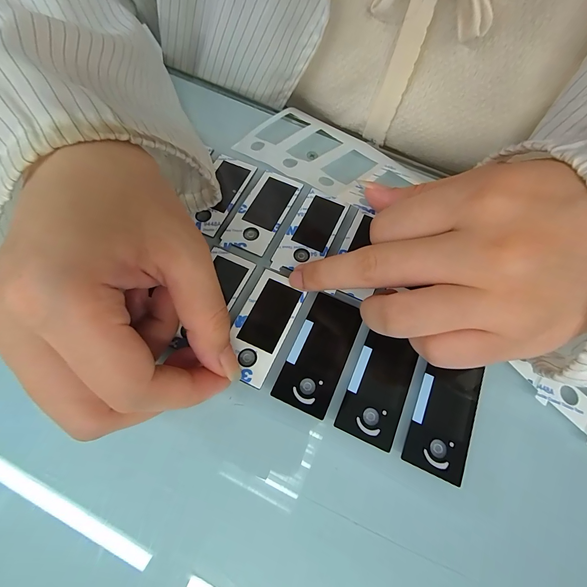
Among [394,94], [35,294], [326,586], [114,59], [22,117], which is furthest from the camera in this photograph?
[326,586]

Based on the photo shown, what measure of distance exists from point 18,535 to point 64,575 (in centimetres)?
17.4

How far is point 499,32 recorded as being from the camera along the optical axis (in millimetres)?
167

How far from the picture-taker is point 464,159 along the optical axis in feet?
0.745

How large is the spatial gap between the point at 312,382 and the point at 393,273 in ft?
0.217

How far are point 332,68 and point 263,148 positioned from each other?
0.073 metres

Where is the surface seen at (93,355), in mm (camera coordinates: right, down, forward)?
(-62, 19, 98)

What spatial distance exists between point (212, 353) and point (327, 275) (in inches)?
2.44

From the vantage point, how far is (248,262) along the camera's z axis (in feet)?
0.580

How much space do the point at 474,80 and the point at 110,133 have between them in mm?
203

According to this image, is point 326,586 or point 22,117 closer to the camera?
point 22,117

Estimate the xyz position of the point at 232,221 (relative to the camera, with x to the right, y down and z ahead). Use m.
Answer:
(-0.036, -0.043, 0.187)

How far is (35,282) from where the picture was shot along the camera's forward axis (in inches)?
3.52

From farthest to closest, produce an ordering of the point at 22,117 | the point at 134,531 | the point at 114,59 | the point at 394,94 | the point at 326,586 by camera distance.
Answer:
1. the point at 134,531
2. the point at 326,586
3. the point at 394,94
4. the point at 114,59
5. the point at 22,117

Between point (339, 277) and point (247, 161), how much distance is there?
0.115 m

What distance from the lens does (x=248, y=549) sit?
732mm

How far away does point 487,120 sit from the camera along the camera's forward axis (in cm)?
19.7

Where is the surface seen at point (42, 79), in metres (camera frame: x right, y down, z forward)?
(-0.090, -0.077, 0.115)

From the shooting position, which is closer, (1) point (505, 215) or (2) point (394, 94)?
(1) point (505, 215)

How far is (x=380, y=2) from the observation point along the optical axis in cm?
17.5

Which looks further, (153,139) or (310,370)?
(310,370)

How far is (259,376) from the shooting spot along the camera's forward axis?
0.495ft

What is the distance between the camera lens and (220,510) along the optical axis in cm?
76.4
